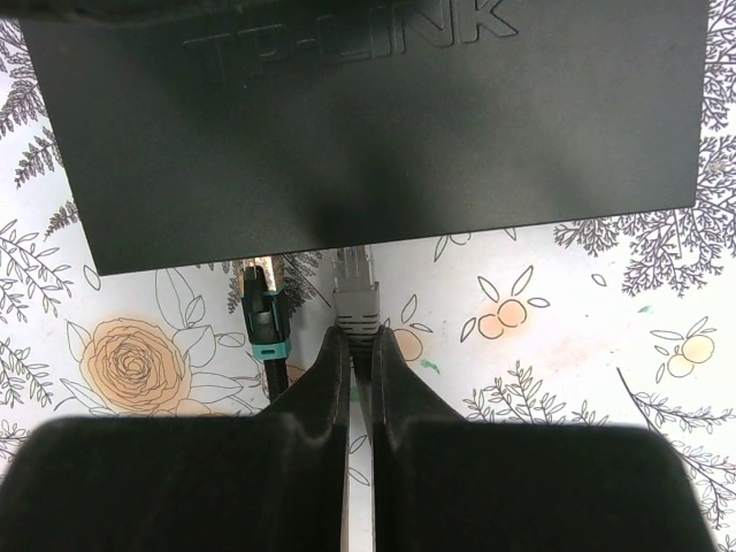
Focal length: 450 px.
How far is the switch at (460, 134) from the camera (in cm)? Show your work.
True span: about 15.8 cm
Edges: (57, 138), (699, 132)
Span in the image = sqrt((699 - 57)^2 + (138 - 132)^2) = 642 px
Depth = focal length * true span / span in the image = 450 * 15.8 / 642 = 11.1 cm
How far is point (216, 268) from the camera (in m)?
0.150
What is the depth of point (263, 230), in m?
0.119
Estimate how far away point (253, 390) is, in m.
0.163
